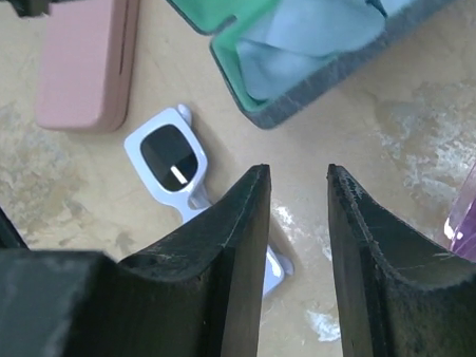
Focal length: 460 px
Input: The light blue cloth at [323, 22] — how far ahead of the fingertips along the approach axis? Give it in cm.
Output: 8.7 cm
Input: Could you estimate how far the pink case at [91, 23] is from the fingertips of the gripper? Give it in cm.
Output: 27.3 cm
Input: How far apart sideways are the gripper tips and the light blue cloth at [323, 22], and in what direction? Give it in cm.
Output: right by 1.3 cm
